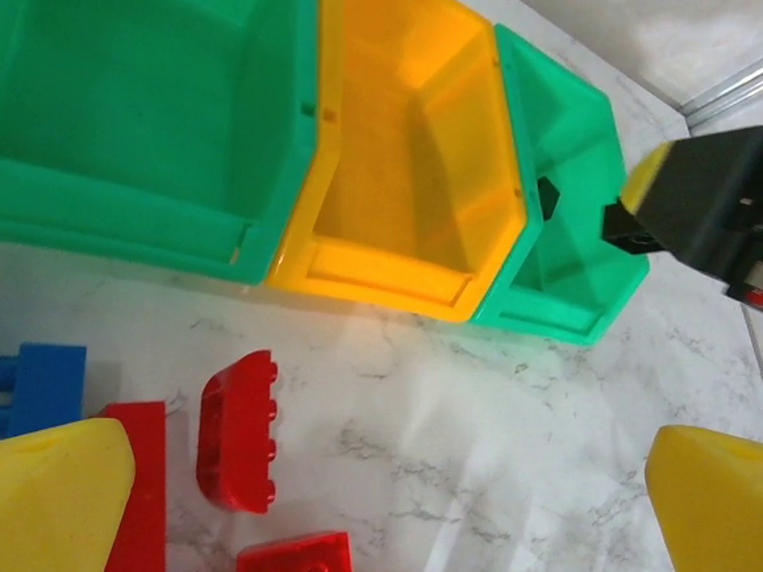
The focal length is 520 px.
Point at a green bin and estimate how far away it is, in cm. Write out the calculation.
Location: (579, 284)
Edges: (556, 337), (578, 78)
Size in pixels = sqrt((578 - 556)^2 + (337 - 78)^2) = 260 px
Physical size: about 18.3 cm
Depth = focal length * physical size / size in pixels = 520 * 18.3 / 260 = 36.6 cm
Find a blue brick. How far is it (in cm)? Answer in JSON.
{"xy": [45, 376], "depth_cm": 16.6}
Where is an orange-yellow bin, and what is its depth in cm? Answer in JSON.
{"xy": [409, 214], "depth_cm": 32.7}
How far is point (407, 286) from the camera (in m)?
0.261
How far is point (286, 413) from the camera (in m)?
0.243
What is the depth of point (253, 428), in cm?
20.0
